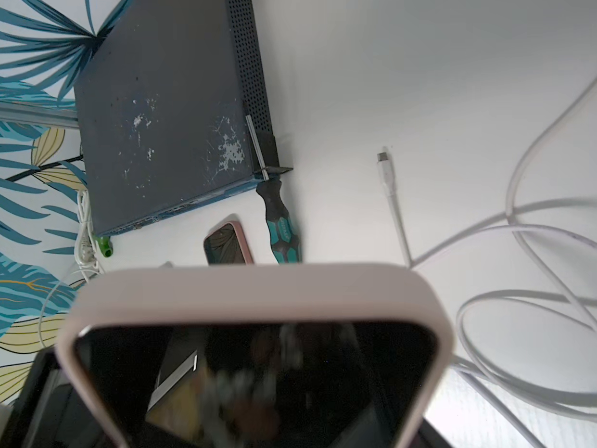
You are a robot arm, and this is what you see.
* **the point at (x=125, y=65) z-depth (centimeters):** 46.7
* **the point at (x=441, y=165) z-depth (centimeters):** 27.1
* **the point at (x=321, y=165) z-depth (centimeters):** 33.3
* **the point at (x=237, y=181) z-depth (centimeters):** 34.4
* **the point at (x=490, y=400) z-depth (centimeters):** 26.1
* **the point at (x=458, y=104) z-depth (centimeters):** 26.2
